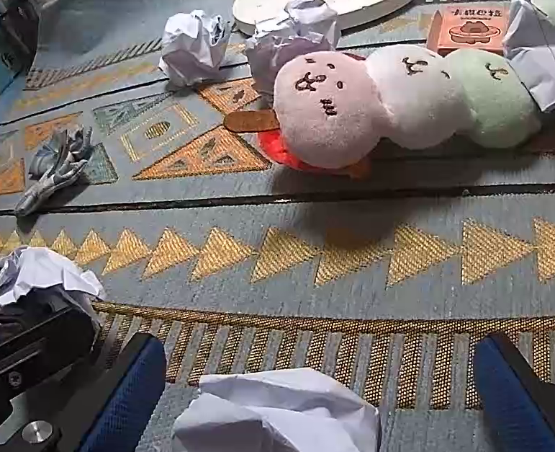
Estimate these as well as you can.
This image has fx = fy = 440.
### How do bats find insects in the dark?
Many bats make high-pitched calls and listen for the echoes.

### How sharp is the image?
Slightly soft and grainy

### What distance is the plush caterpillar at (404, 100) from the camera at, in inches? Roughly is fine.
Looks like 6 in.

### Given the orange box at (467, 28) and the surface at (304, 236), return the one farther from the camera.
The orange box at (467, 28), I'd say.

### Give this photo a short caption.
Plush toy and crumpled paper

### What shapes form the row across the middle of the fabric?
It is a row of gold triangles pointing to the right.

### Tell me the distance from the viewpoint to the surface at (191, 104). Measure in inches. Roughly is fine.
11 in, roughly.

